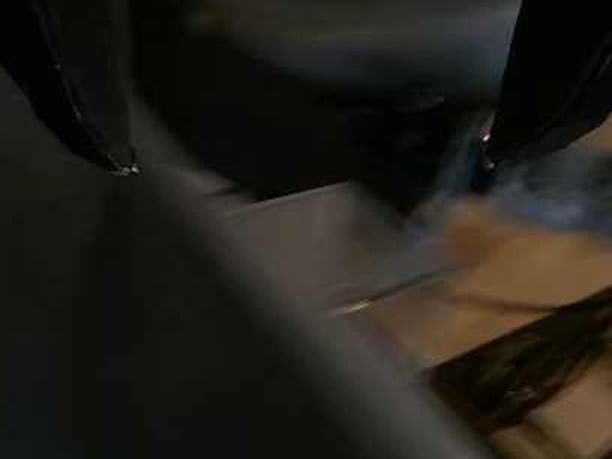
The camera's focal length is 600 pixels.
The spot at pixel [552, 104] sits 0.091 metres from the camera.
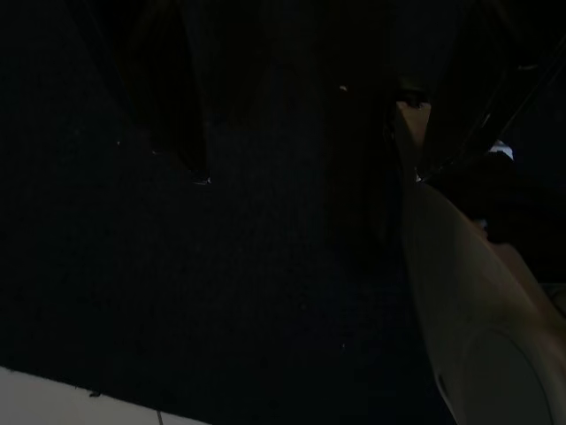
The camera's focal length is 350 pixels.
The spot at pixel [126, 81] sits 0.069 metres from the camera.
